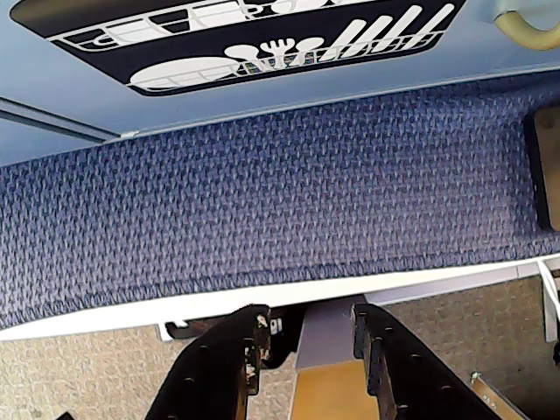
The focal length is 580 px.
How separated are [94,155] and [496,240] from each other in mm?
216

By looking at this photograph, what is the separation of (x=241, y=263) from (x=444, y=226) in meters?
0.109

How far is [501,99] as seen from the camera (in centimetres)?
29.4

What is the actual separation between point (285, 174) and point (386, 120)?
5.9 centimetres

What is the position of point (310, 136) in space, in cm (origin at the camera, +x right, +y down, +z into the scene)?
(0.5, -3.6, 29.6)

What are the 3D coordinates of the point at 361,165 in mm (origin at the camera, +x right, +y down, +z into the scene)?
(32, -22, 298)

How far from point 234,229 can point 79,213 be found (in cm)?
8.1

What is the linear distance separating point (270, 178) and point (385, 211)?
0.204 feet

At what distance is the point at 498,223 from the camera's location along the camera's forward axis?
0.303m

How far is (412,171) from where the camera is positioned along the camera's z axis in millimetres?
299

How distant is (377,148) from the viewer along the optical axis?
29.8 centimetres

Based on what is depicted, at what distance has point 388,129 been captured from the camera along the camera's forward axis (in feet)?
0.975

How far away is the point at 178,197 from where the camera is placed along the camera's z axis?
0.964 ft

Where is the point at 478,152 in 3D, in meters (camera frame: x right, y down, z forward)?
(0.094, -0.029, 0.299)

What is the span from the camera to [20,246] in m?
0.294

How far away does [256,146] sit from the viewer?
295mm

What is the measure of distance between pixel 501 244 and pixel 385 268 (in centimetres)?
6.4

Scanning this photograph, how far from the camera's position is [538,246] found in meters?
0.306
